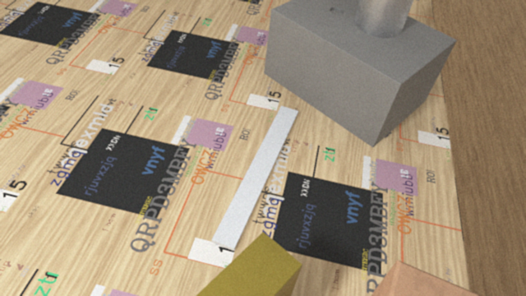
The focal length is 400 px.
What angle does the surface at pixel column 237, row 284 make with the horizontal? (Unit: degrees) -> 0 degrees
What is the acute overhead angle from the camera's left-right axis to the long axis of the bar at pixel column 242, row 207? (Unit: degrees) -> 70 degrees
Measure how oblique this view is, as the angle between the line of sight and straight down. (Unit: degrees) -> 42 degrees
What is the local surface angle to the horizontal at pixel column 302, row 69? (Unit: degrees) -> 90 degrees
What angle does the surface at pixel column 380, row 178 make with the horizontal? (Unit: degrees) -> 0 degrees
